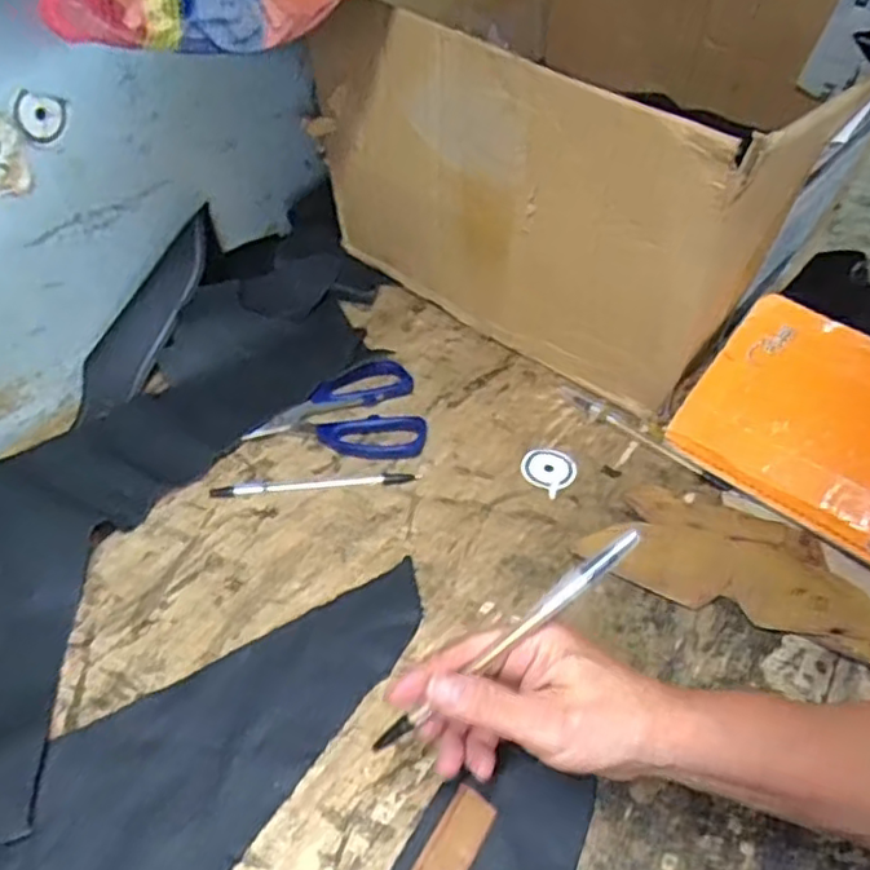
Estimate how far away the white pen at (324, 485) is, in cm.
53.4
